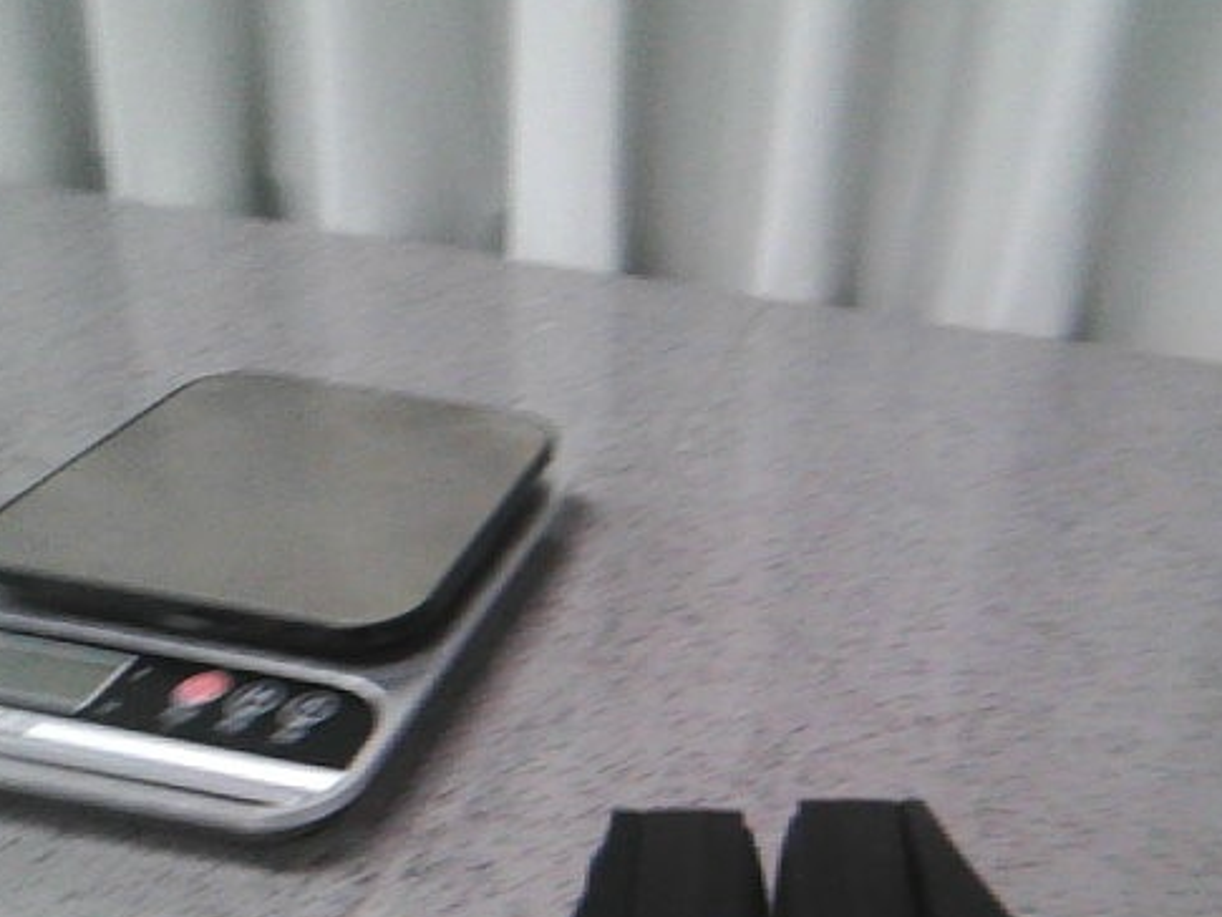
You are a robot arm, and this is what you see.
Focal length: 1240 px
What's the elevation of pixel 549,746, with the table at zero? 0 cm
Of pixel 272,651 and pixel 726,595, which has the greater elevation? pixel 272,651
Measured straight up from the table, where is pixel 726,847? 15 cm
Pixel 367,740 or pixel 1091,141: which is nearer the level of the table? pixel 367,740
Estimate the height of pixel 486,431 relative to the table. 4 cm
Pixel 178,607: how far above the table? 3 cm
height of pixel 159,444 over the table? 4 cm
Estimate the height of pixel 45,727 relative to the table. 2 cm
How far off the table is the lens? 23 cm
